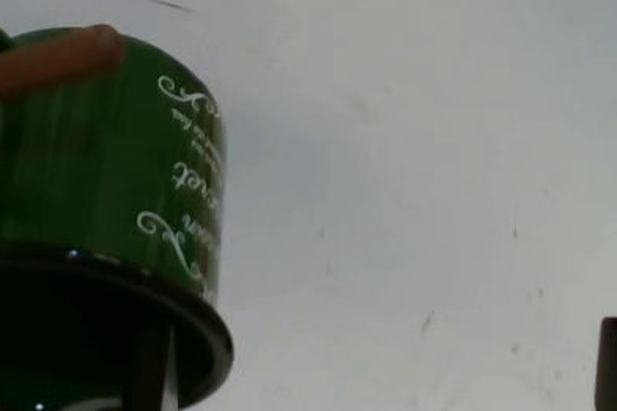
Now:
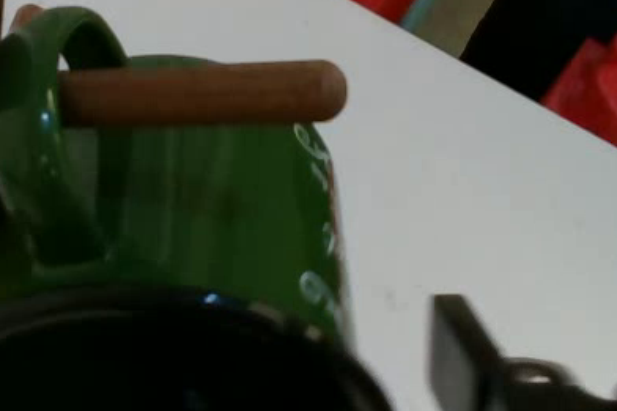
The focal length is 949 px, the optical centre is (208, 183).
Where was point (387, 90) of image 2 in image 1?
out of view
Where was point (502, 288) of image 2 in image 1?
[465, 68]
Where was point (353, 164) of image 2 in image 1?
out of view
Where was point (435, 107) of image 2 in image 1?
out of view
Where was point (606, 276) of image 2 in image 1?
[562, 27]
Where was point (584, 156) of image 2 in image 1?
out of view
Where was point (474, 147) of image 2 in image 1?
out of view
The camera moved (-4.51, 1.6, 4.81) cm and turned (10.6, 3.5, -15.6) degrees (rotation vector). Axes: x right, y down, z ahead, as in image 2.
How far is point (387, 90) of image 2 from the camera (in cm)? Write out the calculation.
Match in image 1: out of view, so can't triangulate
Depth ≈ 59.6 cm
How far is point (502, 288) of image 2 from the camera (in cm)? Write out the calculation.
Match in image 1: (465, 68)
Lens distortion: small
With the camera's turn undone = (465, 68) rotated by (-10.6, -3.5, 15.6) degrees = (402, 307)
Disparity in x = 402 − 502 = -100 px
Pixels from centre = 402 − 208 = 194 px
Depth = (focal length × move right − pixels from centre × move ahead) / disparity = (949 × (-4.51) − 194 × 4.81) / (-100) = (-4279.99 − 933.14) / (-100) = -5213.13 / (-100) = 52.1 cm
